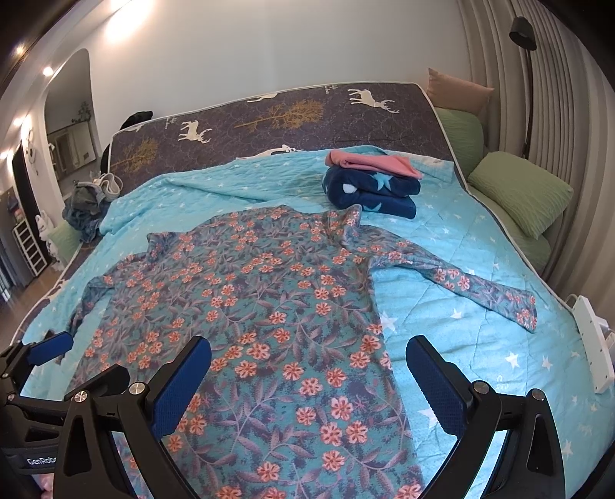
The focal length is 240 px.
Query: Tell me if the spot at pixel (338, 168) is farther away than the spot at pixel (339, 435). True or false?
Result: true
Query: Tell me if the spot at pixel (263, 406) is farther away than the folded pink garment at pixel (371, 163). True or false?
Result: false
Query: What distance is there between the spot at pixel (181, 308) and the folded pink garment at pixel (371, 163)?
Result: ~43.9 cm
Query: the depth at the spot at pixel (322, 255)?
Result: ~35.2 cm
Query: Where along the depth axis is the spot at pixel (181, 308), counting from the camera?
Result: ~29.1 cm
